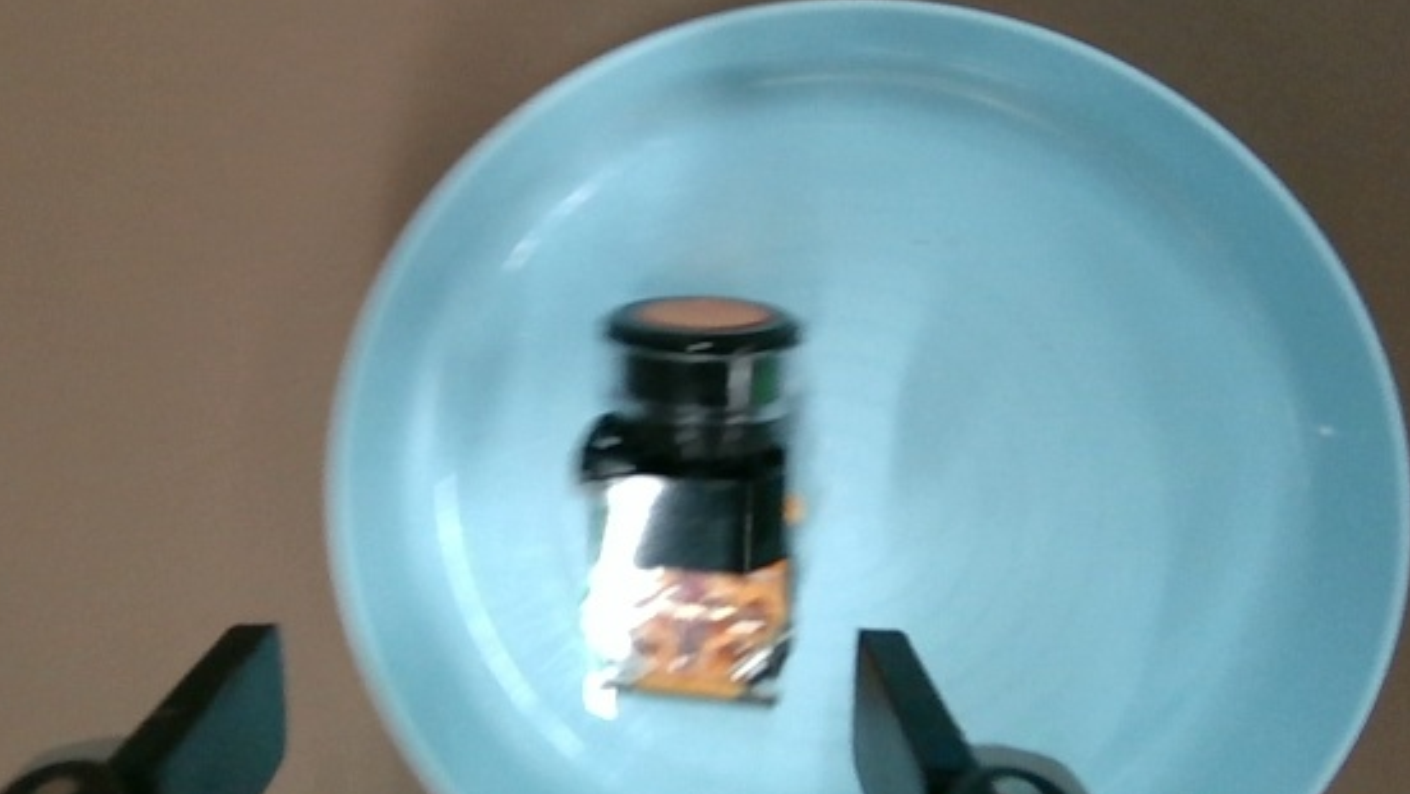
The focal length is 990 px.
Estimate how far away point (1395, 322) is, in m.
0.172
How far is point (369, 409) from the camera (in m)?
0.187
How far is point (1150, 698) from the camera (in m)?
0.182
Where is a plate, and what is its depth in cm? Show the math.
Position in the image: (1102, 448)
Edges: (330, 542), (1377, 347)
Size in the image = sqrt((1377 - 330)**2 + (542 - 347)**2) = 1065 px
Physical size ~ 18.3 cm
Distance from the camera = focal length * physical size / size in the image = 990 * 18.3 / 1065 = 17.0 cm
